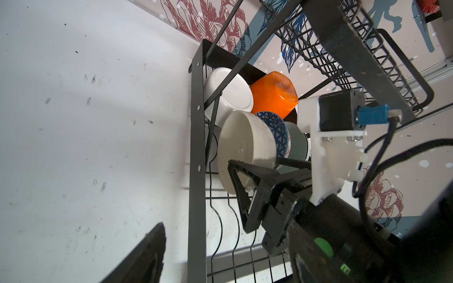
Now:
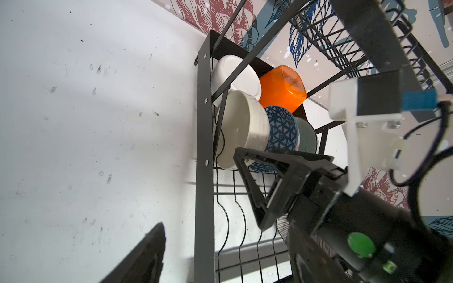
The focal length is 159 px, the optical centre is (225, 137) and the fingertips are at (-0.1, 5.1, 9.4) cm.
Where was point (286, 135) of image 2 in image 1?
[279, 140]
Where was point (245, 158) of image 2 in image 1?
[236, 169]
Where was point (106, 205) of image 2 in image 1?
[100, 213]
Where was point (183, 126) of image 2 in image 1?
[177, 133]
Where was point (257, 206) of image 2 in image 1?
[243, 212]
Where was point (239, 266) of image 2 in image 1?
[232, 269]
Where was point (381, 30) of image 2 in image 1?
[352, 44]
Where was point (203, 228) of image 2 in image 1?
[196, 233]
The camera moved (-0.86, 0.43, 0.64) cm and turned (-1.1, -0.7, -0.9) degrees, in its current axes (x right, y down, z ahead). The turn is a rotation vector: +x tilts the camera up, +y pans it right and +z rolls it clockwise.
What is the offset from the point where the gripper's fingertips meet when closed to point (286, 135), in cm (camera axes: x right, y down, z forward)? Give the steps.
Same point in image 1: (279, 140)
Lens distortion: small
Without the rotation = (279, 140) rotated by (1.1, 0.7, 0.9) degrees = (281, 138)
Disparity in x = 281 - 286 = -5 px, too small to triangulate
Depth by eye ≈ 25.4 cm
Right of the camera = (x - centre x) × depth / focal length = (286 - 225) × 25.4 / 159 = 9.7 cm
Down from the camera = (y - centre y) × depth / focal length = (135 - 137) × 25.4 / 159 = -0.3 cm
Offset = (right, down, depth) - fingertips = (9.7, -0.3, 25.4) - (-0.1, 5.1, 9.4) = (9.8, -5.4, 16.0) cm
Between the fingers? no
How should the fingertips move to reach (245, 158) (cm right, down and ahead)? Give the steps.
Same point in image 1: (236, 169)
Lens distortion: small
Without the rotation = (236, 169) rotated by (1.1, 0.7, 0.9) degrees = (237, 166)
Disparity in x = 237 - 245 = -8 px, too small to triangulate
Depth by eye ≈ 17.1 cm
Right of the camera ≈ 2.2 cm
Down from the camera ≈ 2.0 cm
Offset = (right, down, depth) - fingertips = (2.2, 2.0, 17.1) - (-0.1, 5.1, 9.4) = (2.3, -3.1, 7.7) cm
Between the fingers? no
